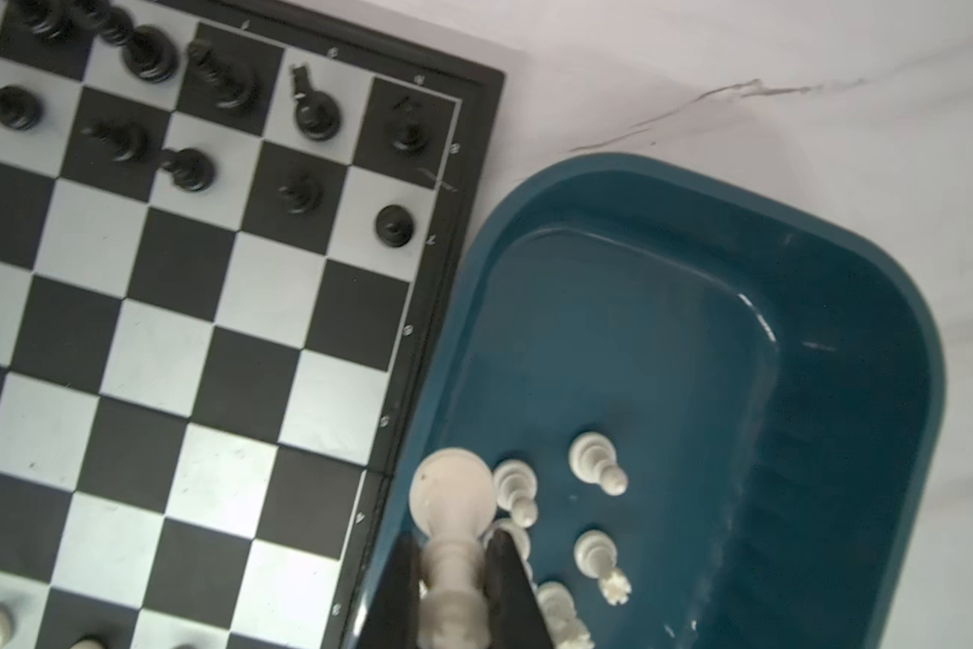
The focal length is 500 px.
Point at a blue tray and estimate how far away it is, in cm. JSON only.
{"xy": [849, 285], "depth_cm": 17.6}
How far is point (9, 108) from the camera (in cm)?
18.5
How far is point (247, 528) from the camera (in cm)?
19.7
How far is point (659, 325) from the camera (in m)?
0.221
